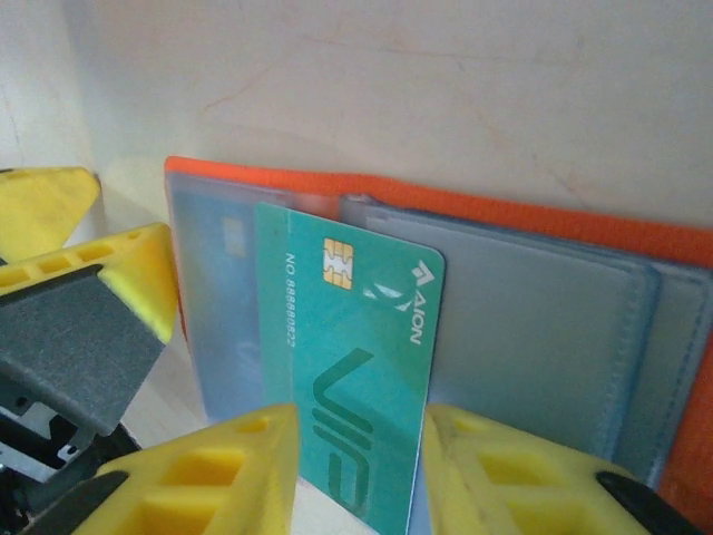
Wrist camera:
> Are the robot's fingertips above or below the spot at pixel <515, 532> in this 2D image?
above
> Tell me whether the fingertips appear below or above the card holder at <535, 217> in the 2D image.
below
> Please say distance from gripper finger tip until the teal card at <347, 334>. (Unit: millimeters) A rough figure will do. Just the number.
24
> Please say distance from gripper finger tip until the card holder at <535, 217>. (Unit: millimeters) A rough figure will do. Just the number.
55
